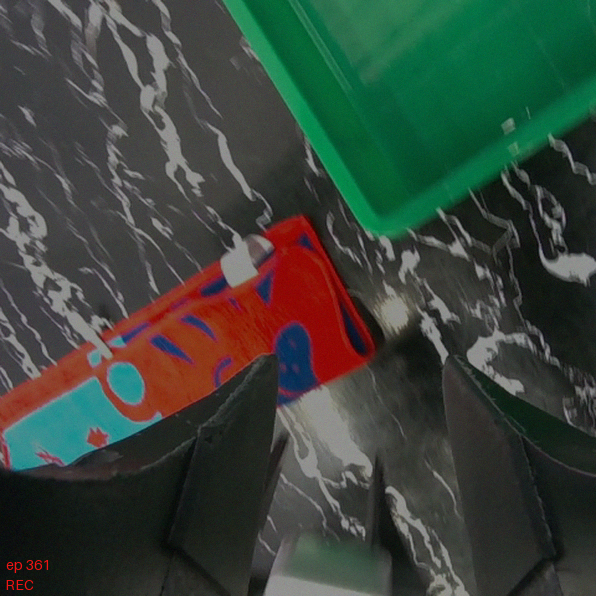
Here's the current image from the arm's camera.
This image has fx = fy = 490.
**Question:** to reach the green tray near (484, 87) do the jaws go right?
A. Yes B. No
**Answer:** A

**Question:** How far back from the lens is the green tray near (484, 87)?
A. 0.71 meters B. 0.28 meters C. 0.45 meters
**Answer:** B

